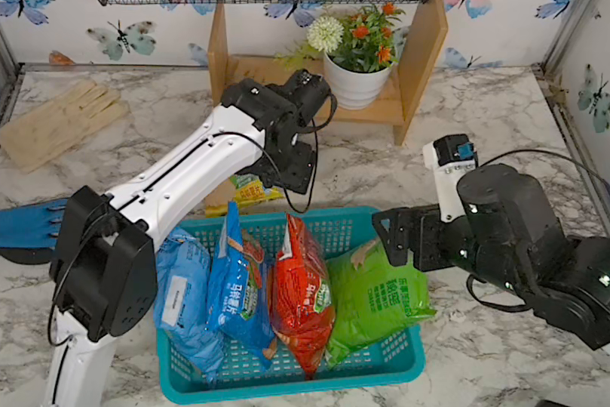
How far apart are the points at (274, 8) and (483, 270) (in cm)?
72.4
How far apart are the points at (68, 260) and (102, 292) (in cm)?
4.8
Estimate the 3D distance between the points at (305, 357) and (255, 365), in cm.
8.7
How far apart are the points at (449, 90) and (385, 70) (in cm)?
29.6
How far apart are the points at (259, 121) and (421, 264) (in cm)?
23.5
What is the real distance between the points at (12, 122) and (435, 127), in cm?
84.7
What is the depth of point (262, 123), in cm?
61.4
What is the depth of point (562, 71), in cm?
124.0
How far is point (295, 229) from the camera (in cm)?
77.7
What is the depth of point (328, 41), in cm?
97.3
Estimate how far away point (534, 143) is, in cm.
111.4
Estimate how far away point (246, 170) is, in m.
0.804
